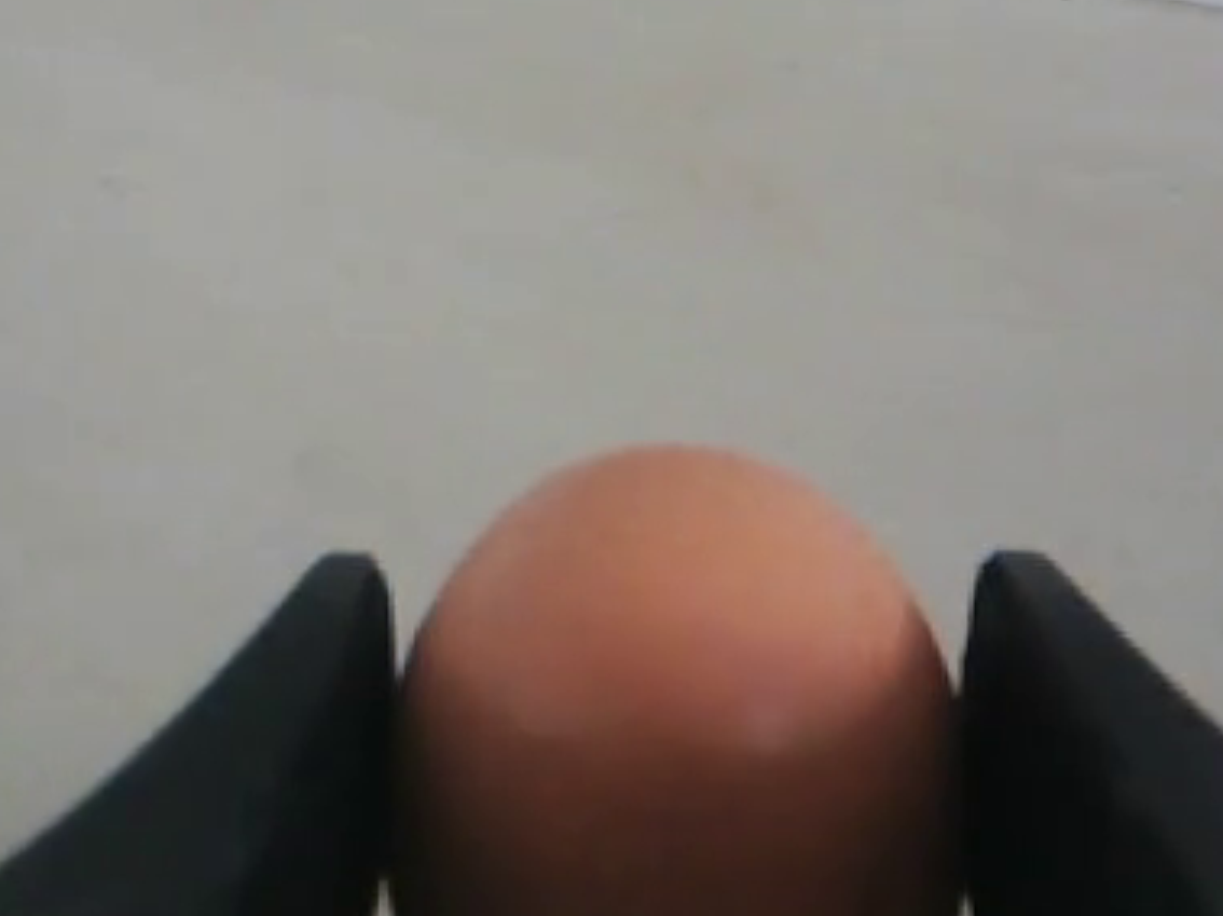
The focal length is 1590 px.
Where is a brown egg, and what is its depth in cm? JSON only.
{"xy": [677, 869], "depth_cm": 9.2}
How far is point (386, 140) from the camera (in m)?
0.409
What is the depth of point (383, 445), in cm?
32.3
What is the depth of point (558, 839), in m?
0.093
